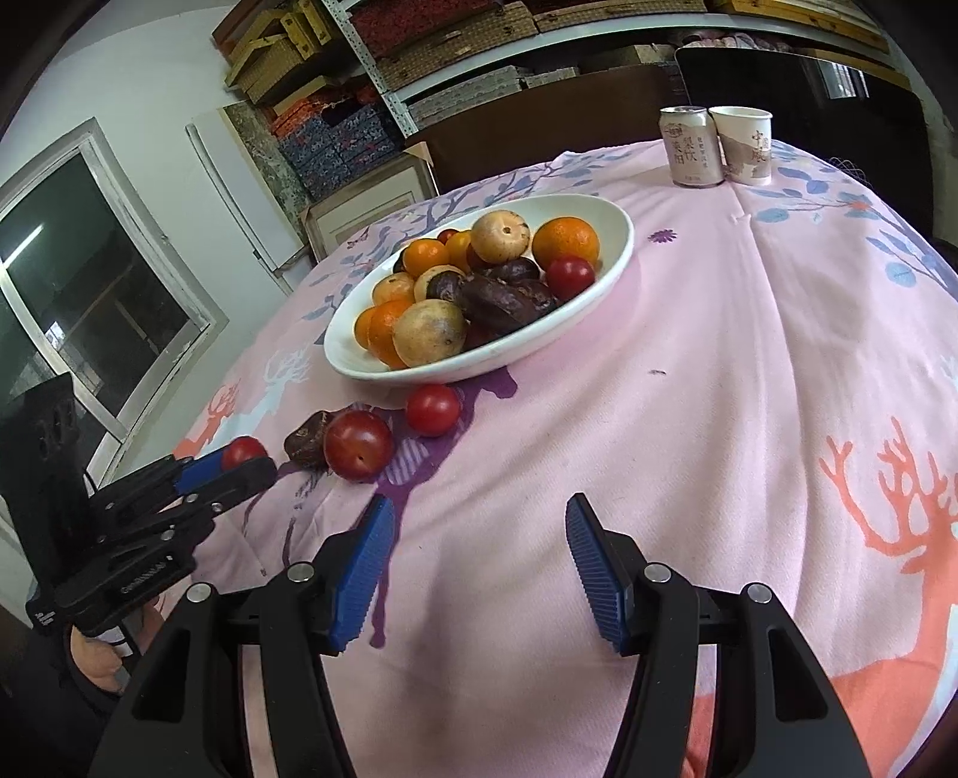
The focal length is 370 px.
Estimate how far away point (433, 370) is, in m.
0.186
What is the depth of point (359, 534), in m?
0.096
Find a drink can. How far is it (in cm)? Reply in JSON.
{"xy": [690, 136], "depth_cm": 25.3}
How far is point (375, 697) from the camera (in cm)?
11.8
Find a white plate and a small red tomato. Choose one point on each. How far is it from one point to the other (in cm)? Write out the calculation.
White plate: at (514, 347), depth ≈ 18.0 cm
Small red tomato: at (434, 409), depth ≈ 19.6 cm
Difference across the image ≈ 5.1 cm
Depth difference = 19.6 - 18.0 = 1.6 cm
Straight-line distance = √(difference across the image² + depth difference²) = √(5.1² + 1.6²) = 5.3 cm
